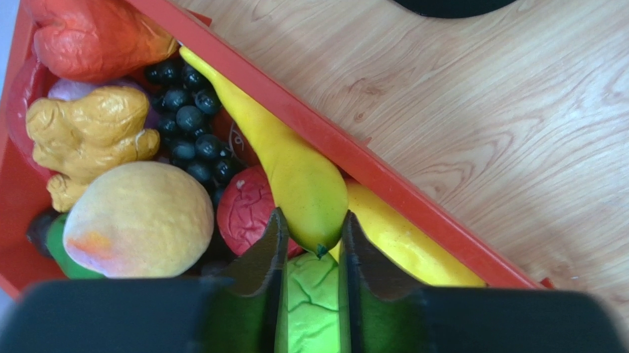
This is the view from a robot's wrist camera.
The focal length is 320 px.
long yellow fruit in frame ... yes
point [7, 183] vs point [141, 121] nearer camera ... point [141, 121]
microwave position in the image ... not in this picture
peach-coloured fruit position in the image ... [139, 218]
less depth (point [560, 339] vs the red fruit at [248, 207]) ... point [560, 339]
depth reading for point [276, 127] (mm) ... 164
